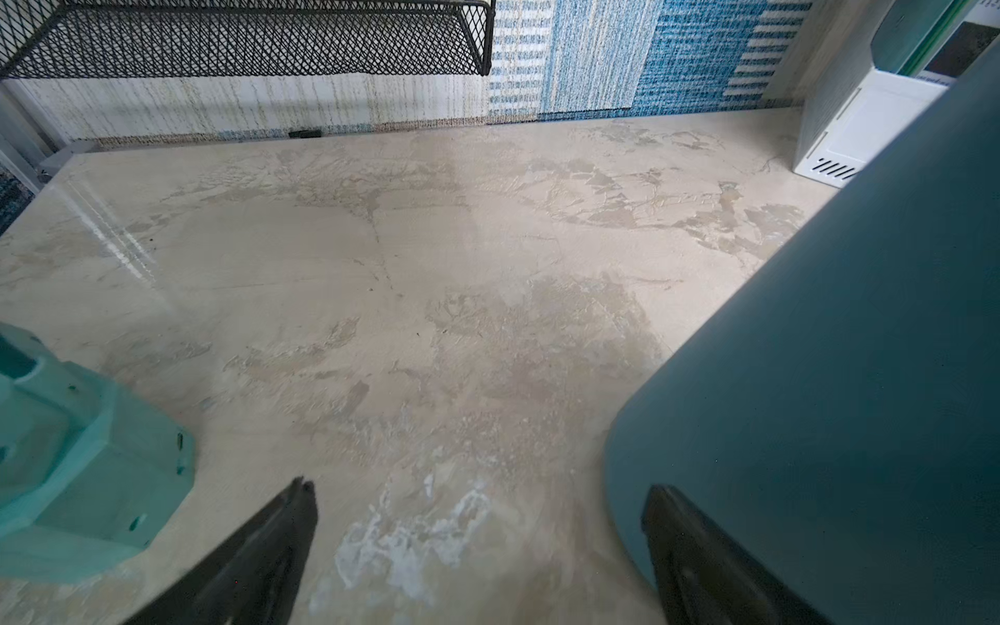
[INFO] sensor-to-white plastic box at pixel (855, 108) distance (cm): 30.3
